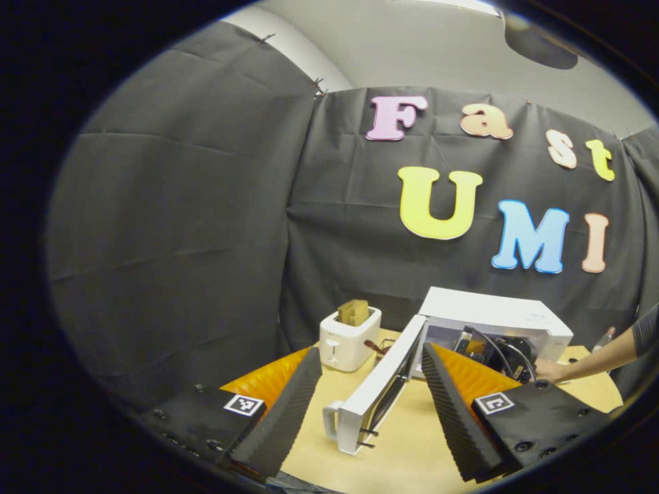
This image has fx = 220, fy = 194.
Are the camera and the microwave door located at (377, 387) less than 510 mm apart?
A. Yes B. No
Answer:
A. Yes
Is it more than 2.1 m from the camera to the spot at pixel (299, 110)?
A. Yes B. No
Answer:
B. No
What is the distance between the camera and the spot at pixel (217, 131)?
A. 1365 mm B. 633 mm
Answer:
B. 633 mm
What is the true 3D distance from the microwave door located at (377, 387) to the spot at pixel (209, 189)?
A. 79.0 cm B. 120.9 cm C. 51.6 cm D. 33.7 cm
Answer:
A. 79.0 cm
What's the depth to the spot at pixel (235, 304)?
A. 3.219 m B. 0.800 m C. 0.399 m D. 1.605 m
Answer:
B. 0.800 m
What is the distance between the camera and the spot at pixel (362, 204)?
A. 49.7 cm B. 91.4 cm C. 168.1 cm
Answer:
B. 91.4 cm
